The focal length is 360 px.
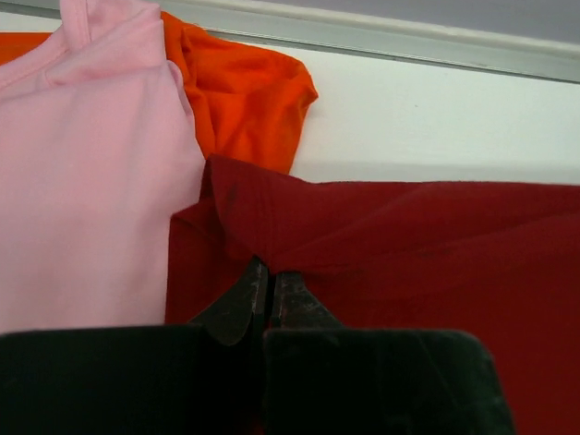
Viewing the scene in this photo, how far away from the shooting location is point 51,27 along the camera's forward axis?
0.255 metres

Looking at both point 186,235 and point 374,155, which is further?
point 374,155

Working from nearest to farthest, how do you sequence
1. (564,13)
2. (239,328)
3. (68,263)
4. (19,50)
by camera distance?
1. (239,328)
2. (68,263)
3. (19,50)
4. (564,13)

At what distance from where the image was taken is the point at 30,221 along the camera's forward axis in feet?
0.570

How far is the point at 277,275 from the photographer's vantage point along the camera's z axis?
0.118 metres

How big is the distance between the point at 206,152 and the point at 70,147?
0.235 ft

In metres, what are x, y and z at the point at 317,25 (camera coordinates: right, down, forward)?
(0.022, -0.152, 0.287)

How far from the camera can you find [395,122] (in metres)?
0.269

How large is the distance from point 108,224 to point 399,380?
174 millimetres

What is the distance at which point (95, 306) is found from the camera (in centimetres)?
17.4

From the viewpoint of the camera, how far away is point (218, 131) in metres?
0.238

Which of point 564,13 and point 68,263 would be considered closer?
point 68,263

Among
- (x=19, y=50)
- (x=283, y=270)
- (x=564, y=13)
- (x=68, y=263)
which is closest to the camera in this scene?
(x=283, y=270)

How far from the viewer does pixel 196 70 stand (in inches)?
9.53

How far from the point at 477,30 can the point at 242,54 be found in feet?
0.648

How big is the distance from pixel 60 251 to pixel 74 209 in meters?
0.022

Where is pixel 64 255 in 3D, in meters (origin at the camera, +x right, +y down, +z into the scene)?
(-0.109, 0.018, 0.174)

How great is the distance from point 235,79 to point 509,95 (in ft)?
0.695

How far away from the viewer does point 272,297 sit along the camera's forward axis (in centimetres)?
10.4

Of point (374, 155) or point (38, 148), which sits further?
point (374, 155)

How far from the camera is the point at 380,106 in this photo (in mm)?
270

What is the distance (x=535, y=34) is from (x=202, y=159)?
0.295m

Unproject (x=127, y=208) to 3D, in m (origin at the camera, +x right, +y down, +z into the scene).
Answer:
(-0.079, -0.004, 0.175)
